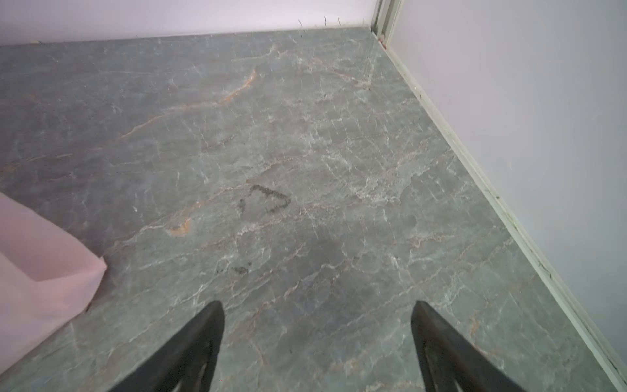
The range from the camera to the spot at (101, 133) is 24 cm.
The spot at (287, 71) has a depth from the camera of 32 cm.
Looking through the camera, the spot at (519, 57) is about 23 cm away.
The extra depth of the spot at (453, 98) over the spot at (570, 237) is 10 cm.
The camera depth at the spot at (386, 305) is 18 cm.
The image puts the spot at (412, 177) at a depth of 24 cm.
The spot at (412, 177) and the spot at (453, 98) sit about 16 cm from each other.
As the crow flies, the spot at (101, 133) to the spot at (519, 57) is 45 cm.
